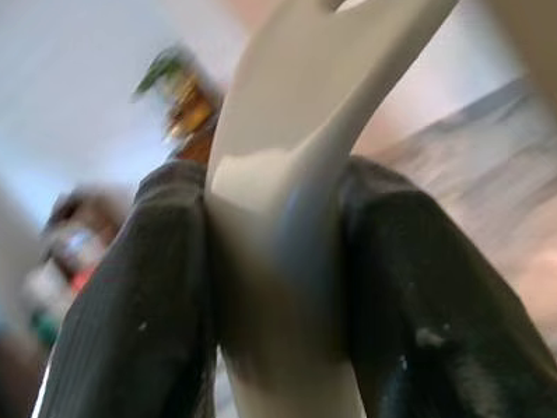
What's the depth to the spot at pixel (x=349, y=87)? The spot at pixel (x=349, y=87) lies at roughly 6.9 cm from the camera.
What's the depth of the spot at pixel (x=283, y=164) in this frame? The range from the camera to the spot at pixel (x=283, y=164) is 6.9 cm.
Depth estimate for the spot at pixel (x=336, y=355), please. The spot at pixel (x=336, y=355) is at a depth of 8.0 cm.
